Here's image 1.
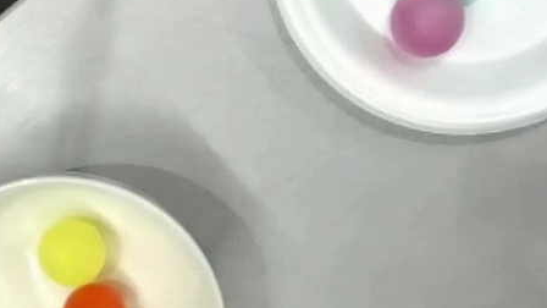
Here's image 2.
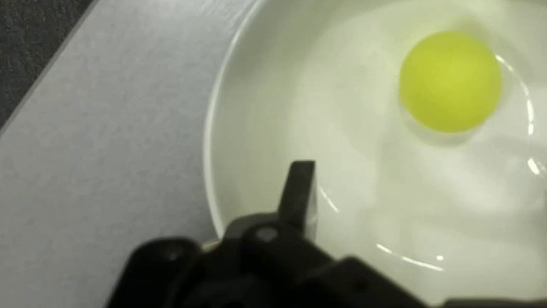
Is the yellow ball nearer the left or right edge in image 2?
Right

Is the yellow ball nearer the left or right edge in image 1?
Left

